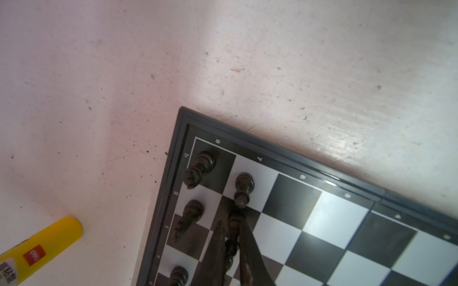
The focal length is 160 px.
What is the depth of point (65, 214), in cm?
16.0
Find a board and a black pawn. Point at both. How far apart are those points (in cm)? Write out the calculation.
Board: at (339, 232), depth ≈ 9.8 cm
Black pawn: at (179, 275), depth ≈ 12.0 cm
Offset in the image plane ≈ 11.3 cm
Depth offset = 12.0 − 9.8 = 2.2 cm
Distance = √(offset in the image plane² + depth offset²) = √(11.3² + 2.2²) = 11.5 cm
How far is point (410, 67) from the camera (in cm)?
9.3
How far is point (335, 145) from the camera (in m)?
0.108
